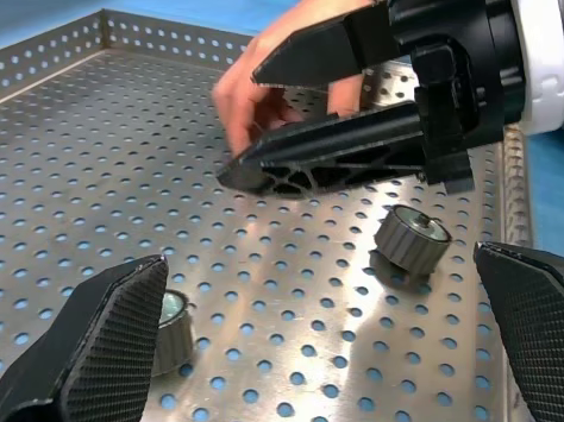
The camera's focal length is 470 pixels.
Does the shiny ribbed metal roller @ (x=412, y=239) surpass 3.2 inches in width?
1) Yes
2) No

2)

